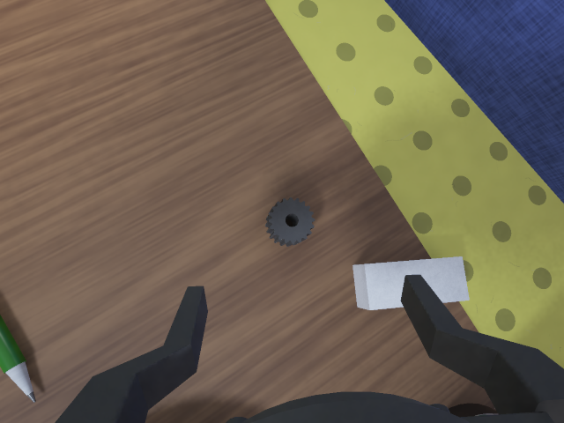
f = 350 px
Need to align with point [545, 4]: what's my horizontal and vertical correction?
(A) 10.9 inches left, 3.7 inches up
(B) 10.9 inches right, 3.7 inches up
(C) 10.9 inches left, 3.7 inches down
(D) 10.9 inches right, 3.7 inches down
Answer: B
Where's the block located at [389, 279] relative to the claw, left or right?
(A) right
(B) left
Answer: A
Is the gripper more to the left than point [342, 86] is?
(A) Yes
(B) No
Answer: A
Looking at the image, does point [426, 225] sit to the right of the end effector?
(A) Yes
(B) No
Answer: A
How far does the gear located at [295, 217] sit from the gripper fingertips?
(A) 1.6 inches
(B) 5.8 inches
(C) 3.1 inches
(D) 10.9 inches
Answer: C
